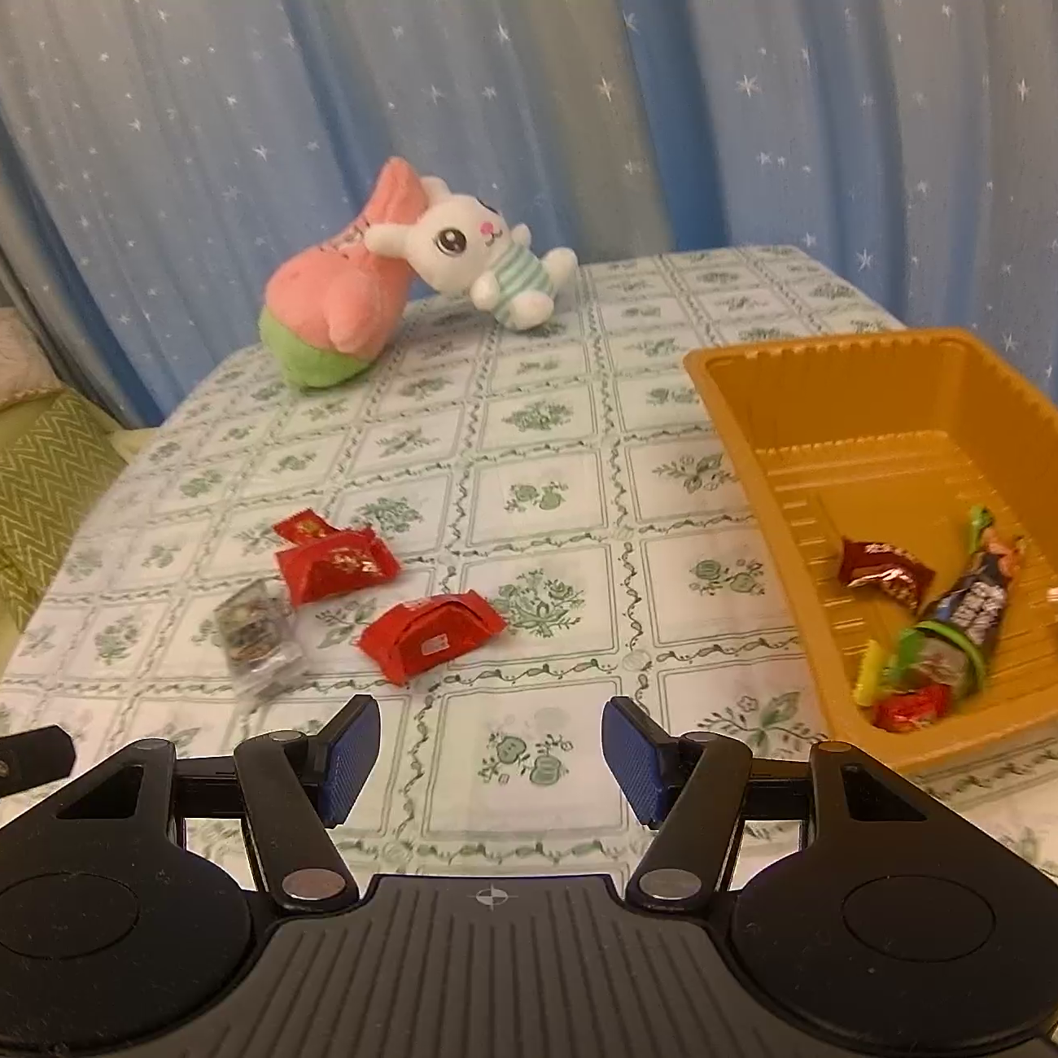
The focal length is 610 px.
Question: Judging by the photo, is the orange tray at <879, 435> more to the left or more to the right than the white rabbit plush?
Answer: Right.

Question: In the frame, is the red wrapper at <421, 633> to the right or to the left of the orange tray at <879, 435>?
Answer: Left.

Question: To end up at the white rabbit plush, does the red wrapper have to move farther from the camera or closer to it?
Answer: Farther.

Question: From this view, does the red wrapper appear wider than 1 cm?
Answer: Yes.

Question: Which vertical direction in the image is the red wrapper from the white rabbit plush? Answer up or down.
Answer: Down.

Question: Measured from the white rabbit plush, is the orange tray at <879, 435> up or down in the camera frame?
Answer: Down.

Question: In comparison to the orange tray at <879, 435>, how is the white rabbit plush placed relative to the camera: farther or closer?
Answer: Farther.

